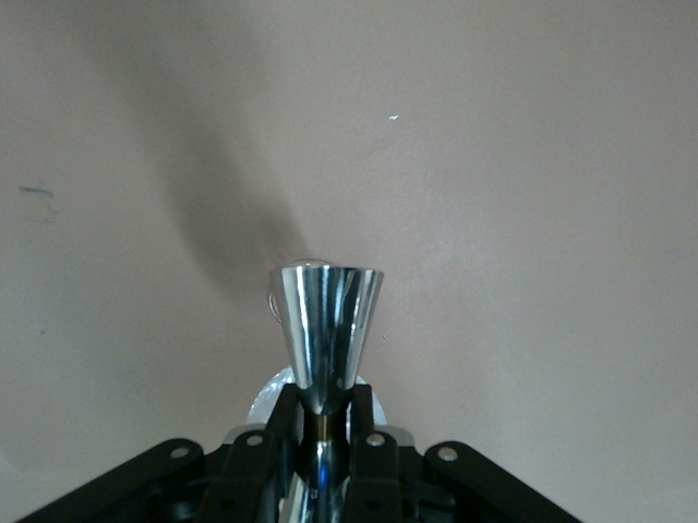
the shiny metal cup near (324, 332) depth estimate (cm) = 13.8
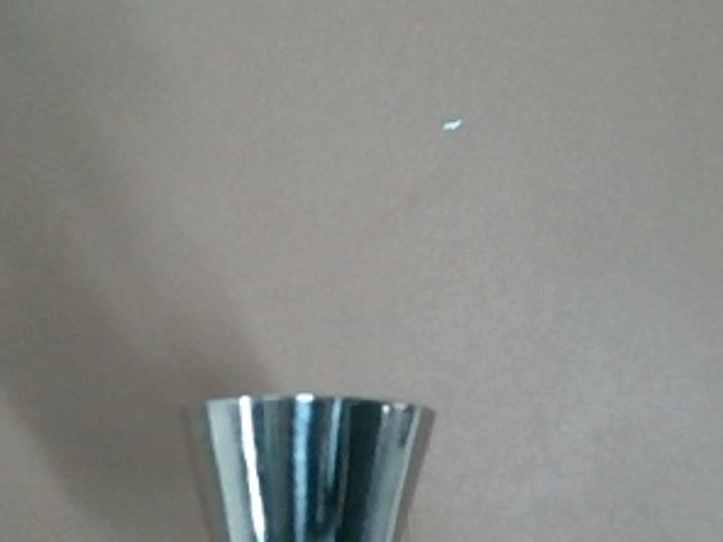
the shiny metal jigger near (304, 533) depth estimate (cm) = 13.1
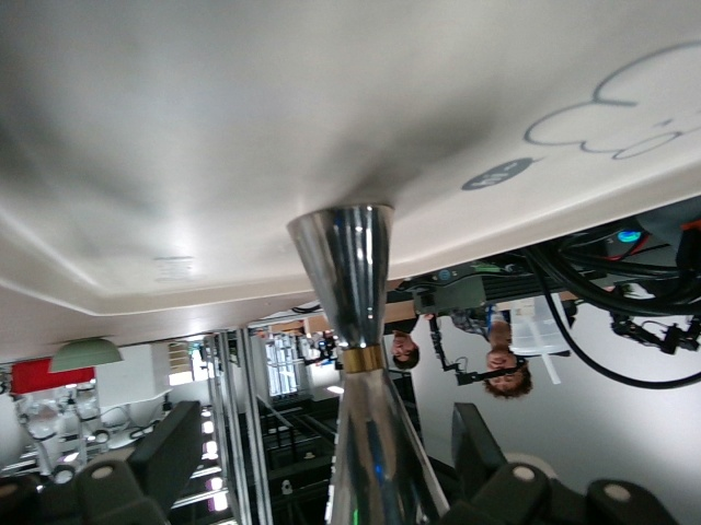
the spot at (491, 237) depth estimate (cm) = 24.9
